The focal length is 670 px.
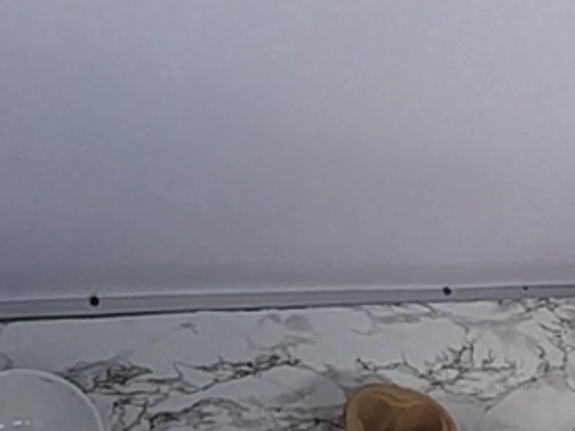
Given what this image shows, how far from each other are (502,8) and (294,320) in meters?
0.357

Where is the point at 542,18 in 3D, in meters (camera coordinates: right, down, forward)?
(0.232, -0.186, 0.577)

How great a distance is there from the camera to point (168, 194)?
1.924 feet

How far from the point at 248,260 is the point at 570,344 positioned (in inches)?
16.11

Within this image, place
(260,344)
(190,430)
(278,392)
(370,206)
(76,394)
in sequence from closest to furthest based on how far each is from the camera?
1. (76,394)
2. (190,430)
3. (278,392)
4. (260,344)
5. (370,206)

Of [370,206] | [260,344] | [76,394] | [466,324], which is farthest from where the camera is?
[466,324]

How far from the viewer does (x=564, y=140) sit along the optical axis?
2.272 ft

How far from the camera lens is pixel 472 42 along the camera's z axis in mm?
576

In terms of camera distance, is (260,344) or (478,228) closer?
(260,344)

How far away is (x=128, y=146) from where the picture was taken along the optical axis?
542 millimetres

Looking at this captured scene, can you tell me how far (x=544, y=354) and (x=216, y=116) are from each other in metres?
0.468

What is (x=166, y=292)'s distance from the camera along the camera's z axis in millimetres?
659

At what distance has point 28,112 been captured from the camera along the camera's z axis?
19.35 inches

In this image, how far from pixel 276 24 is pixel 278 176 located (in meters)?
0.151

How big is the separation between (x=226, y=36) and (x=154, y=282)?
0.860 feet

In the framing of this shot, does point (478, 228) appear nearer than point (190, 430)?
No

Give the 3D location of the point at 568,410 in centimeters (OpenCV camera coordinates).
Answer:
(31.0, 20.4, 67.3)

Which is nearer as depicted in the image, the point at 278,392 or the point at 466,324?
the point at 278,392

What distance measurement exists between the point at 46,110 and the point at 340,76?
0.787 feet

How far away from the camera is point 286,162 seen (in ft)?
1.985

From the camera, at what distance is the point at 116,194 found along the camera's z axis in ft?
1.870

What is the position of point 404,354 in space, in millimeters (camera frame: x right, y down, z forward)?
(120, 140, 670)

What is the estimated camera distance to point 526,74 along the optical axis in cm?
61.6
